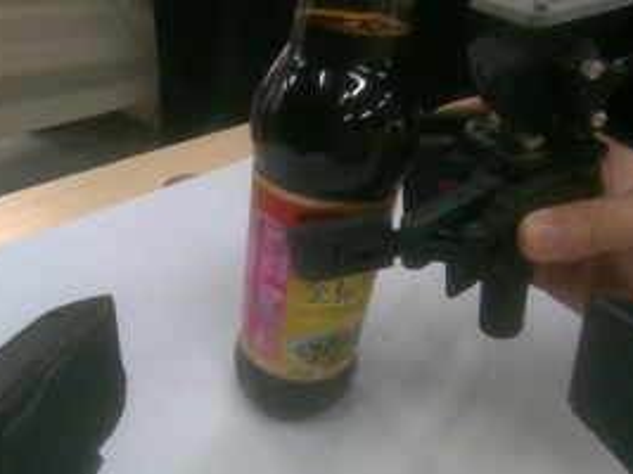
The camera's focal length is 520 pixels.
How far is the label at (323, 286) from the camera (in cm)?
22.7
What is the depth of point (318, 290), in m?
0.213
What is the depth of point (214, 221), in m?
0.420
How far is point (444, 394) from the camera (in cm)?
30.0
